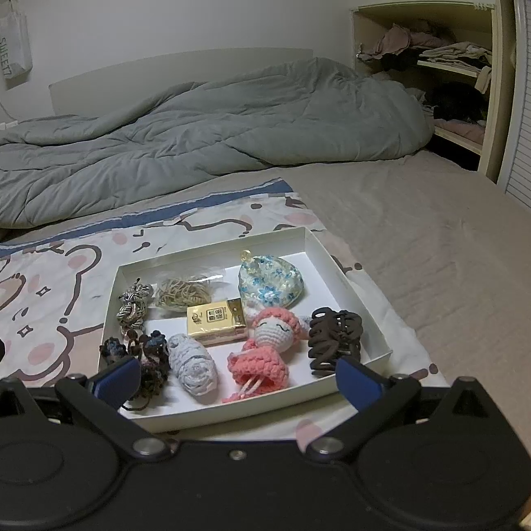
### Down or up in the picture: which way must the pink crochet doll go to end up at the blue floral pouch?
Up.

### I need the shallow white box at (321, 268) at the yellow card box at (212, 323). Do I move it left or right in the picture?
Left.

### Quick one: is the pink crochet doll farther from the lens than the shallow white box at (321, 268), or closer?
Closer.

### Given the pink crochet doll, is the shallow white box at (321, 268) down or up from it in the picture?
Up.

